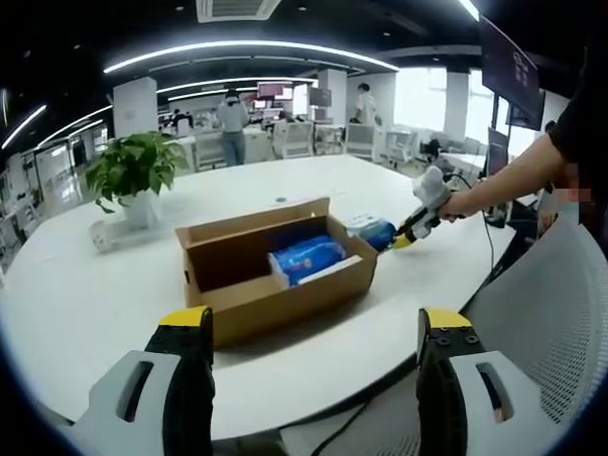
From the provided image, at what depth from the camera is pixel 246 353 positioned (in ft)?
0.870

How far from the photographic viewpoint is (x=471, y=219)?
0.605 meters

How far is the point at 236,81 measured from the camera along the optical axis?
5.151 m

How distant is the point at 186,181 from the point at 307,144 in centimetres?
240.2

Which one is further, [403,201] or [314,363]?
[403,201]

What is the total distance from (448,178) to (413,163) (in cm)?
462.7

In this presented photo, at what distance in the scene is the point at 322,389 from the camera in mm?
219

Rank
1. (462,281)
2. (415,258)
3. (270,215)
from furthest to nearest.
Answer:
(270,215) > (415,258) > (462,281)

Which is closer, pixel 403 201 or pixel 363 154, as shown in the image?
pixel 403 201

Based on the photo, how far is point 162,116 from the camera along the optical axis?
15.636 feet

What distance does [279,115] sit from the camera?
309.4 cm

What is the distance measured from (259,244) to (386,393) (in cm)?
33.1

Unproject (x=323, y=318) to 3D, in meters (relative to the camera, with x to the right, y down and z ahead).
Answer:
(0.030, 0.146, 0.324)

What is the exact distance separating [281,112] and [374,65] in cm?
415.7

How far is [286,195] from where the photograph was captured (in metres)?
0.760

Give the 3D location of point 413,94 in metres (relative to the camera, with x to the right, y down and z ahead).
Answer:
(3.058, -3.740, 4.570)

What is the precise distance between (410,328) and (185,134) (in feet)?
19.351

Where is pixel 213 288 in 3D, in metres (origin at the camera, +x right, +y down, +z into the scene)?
(-0.172, 0.114, 0.370)

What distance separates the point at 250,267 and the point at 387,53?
6.179 metres

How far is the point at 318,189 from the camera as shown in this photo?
2.682 ft

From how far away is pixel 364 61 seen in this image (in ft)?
14.963

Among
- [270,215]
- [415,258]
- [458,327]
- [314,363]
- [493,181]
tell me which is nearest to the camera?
[458,327]

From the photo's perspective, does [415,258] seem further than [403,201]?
No
